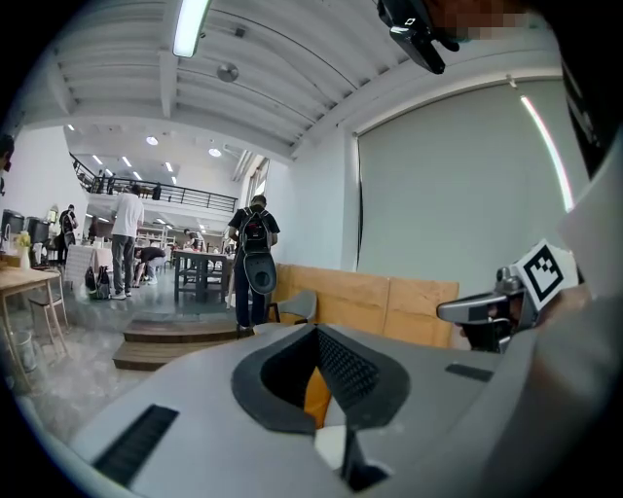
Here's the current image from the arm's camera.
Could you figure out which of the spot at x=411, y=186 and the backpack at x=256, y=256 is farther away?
The backpack at x=256, y=256, it's more distant.
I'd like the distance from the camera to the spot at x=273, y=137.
I'd say 6.3 ft.
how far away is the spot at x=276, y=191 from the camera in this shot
It's 8.3 ft away.
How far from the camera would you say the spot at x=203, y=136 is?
Looks like 4.7 ft.
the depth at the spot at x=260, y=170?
Looks like 16.9 ft.
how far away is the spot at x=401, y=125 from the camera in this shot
3.4 ft.
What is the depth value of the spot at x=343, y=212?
That's 4.2 ft.
